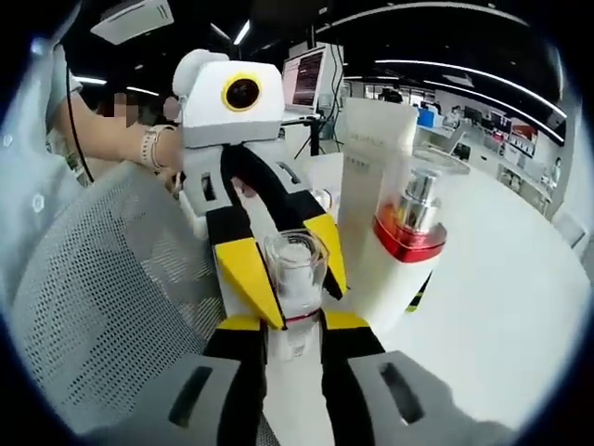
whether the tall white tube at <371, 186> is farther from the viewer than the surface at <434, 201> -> yes
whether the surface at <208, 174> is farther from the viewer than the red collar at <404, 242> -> yes
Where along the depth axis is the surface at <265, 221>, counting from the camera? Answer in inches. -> 12.6 in
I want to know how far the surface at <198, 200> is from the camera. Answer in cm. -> 10.2 cm
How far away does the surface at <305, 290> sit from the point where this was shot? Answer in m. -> 0.090 m
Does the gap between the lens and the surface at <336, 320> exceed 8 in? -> no
